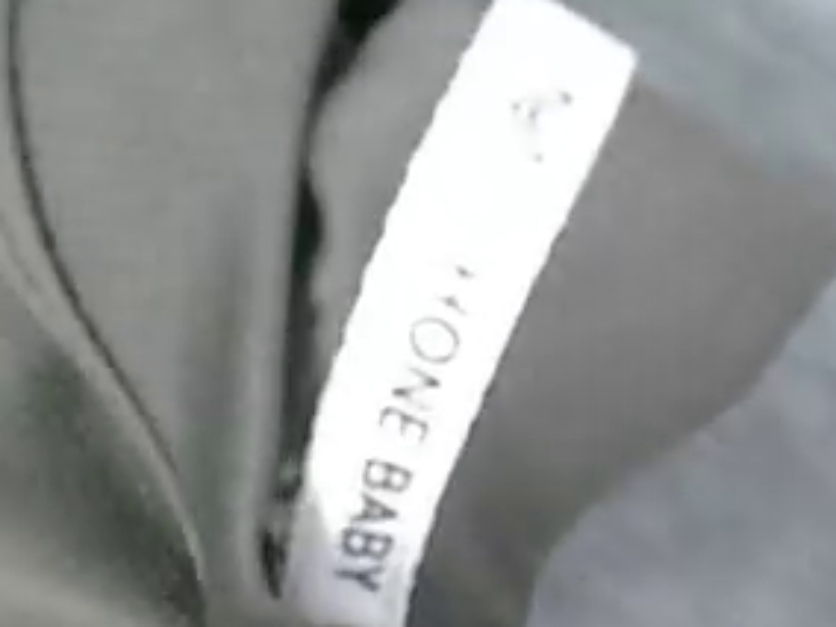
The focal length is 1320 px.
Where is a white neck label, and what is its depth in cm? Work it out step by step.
Pixel: (419, 304)
Edges: (313, 620), (567, 9)
Span in pixels = sqrt((567 - 313)^2 + (620 - 9)^2) = 662 px
Real span ≈ 5.4 cm
Distance from the camera = focal length * real span / span in pixels = 1320 * 5.4 / 662 = 10.8 cm
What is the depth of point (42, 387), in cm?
11.0
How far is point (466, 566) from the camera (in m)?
0.115
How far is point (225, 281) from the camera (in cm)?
10.6
